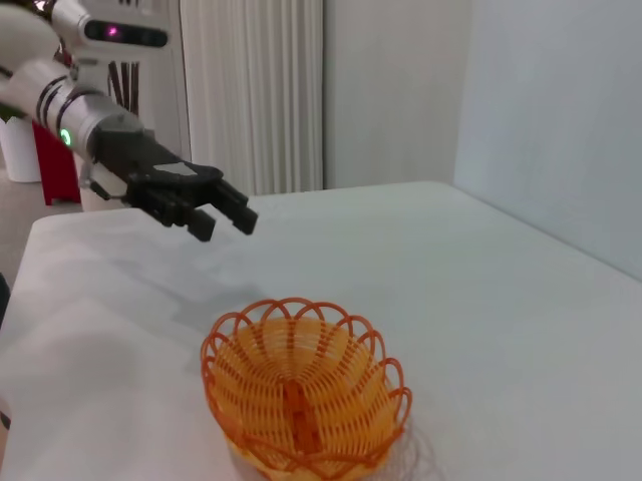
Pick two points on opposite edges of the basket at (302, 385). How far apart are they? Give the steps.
Physical size ≈ 12.3 cm
Edge pixels: (205, 389), (408, 389)
Size in the image = 408 − 205 = 203 px
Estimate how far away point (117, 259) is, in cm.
66.6
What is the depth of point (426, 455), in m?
0.377
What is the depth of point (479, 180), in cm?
88.4
